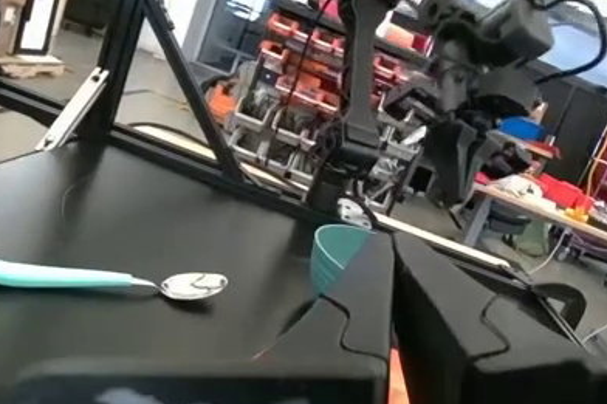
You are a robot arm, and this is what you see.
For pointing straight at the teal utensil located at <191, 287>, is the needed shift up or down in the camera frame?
Down

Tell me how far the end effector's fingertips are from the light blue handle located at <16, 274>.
14.6 inches

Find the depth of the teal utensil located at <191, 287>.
17.6 inches

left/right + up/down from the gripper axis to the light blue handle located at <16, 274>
10.0 inches to the left, 5.9 inches down

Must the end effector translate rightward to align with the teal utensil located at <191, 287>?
Nope

